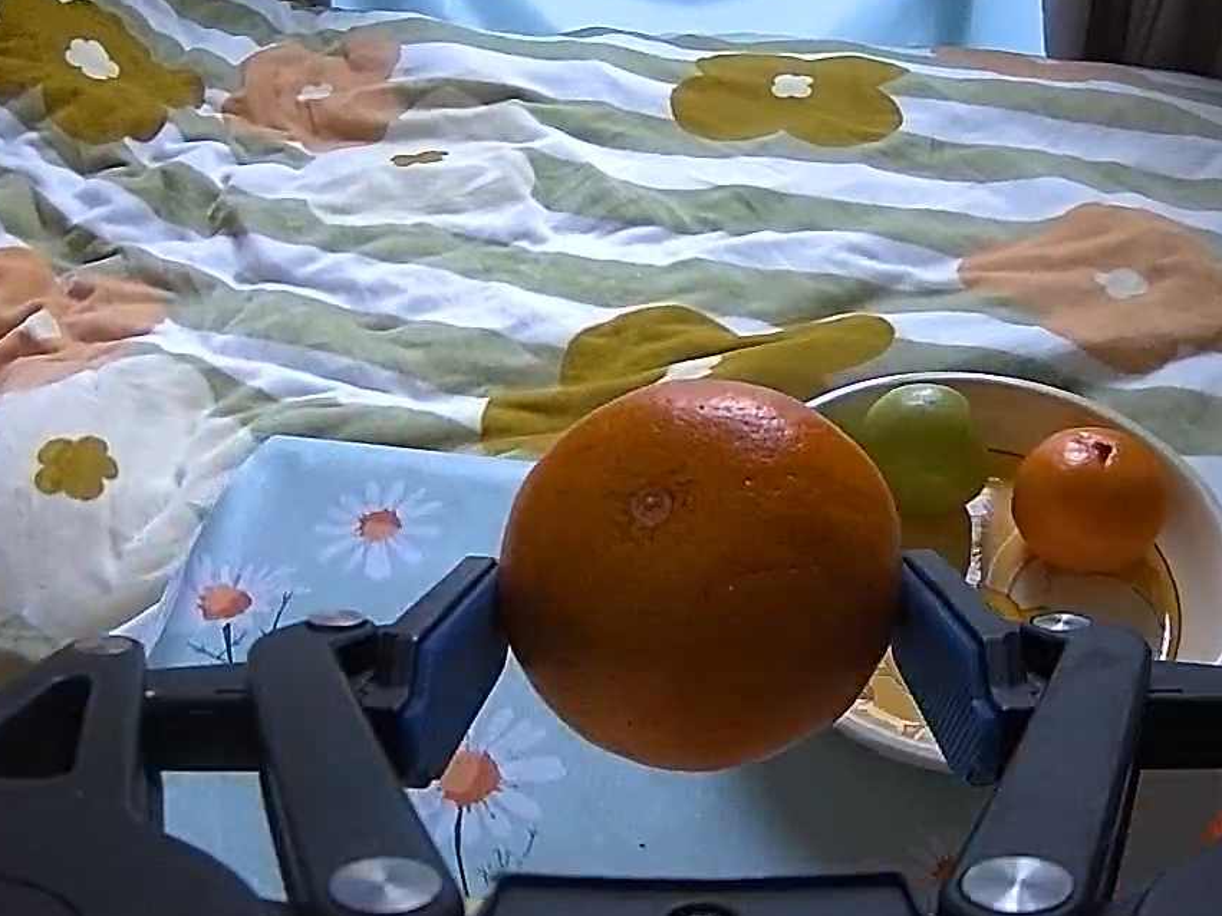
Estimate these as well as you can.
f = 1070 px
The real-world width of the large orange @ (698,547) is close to 0.05 metres.
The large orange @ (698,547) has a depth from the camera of 0.13 metres.
